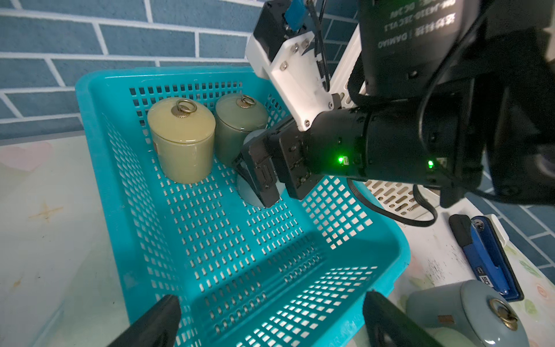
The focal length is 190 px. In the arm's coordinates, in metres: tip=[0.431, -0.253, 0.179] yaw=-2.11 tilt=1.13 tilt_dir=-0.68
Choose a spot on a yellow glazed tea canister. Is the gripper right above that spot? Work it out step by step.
Yellow glazed tea canister: at (182, 122)
Spot straight below the gripper: (230, 320)
Error right in the picture ≈ -0.092 m
Error up in the picture ≈ 0.183 m
Picture right, in the arm's axes = (cos(yaw), sin(yaw)) = (cos(-2.11), sin(-2.11)) = (-0.513, -0.858)
Picture up, in the arm's axes = (-sin(yaw), cos(yaw)) = (0.858, -0.513)
Move = error right · picture right + error up · picture up = -0.092 · (-0.513, -0.858) + 0.183 · (0.858, -0.513) = (0.204, -0.015) m
New position = tip + move = (0.431, -0.253) + (0.204, -0.015) = (0.635, -0.268) m
Length of the move = √(0.204² + (-0.015)²) = 0.205 m
Lined up (within 0.02 m)? 0.205 ≥ 0.02, so no
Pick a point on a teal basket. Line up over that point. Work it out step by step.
Teal basket: at (270, 275)
Spot straight below the gripper: (230, 320)
Error right in the picture ≈ 0.048 m
Error up in the picture ≈ 0.048 m
Picture right, in the arm's axes = (cos(yaw), sin(yaw)) = (cos(-2.11), sin(-2.11)) = (-0.513, -0.858)
Picture up, in the arm's axes = (-sin(yaw), cos(yaw)) = (0.858, -0.513)
Move = error right · picture right + error up · picture up = 0.048 · (-0.513, -0.858) + 0.048 · (0.858, -0.513) = (0.017, -0.066) m
New position = tip + move = (0.431, -0.253) + (0.017, -0.066) = (0.448, -0.319) m
Length of the move = √(0.017² + (-0.066)²) = 0.068 m
Lined up already (within 0.02 m)? 0.068 ≥ 0.02, so no
